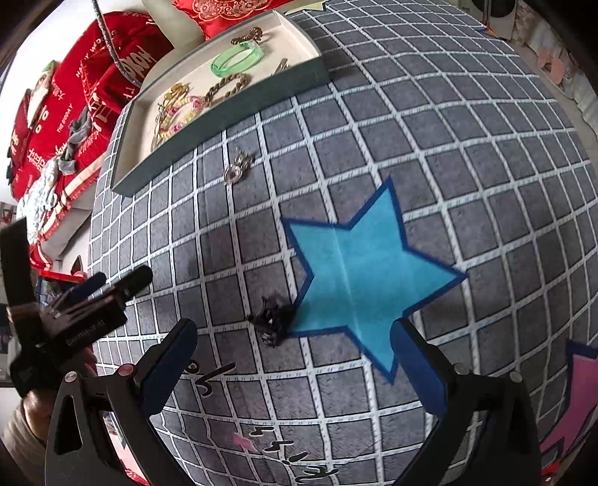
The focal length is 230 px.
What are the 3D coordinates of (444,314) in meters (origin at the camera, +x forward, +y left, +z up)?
(0.123, -0.099, -0.038)

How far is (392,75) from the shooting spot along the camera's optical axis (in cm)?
15.3

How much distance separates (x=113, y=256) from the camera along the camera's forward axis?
254 millimetres

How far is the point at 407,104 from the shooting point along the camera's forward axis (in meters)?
0.147

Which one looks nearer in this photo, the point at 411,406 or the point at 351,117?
the point at 411,406

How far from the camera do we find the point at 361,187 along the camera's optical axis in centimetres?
15.3

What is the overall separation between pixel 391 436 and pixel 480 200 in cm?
18.3

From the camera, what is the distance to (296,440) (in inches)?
5.57

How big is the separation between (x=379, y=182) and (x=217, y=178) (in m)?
0.142

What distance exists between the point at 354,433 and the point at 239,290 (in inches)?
5.64

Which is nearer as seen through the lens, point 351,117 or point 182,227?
point 351,117

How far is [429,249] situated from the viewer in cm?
13.2

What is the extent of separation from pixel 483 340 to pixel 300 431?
15.1 cm

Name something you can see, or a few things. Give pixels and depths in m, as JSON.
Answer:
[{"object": "tray", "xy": [205, 117], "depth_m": 0.179}]

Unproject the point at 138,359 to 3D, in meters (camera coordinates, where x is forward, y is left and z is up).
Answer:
(0.212, 0.186, -0.124)

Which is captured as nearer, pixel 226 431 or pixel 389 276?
pixel 389 276

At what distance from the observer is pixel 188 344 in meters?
0.095

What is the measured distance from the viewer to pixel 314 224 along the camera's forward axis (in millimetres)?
161
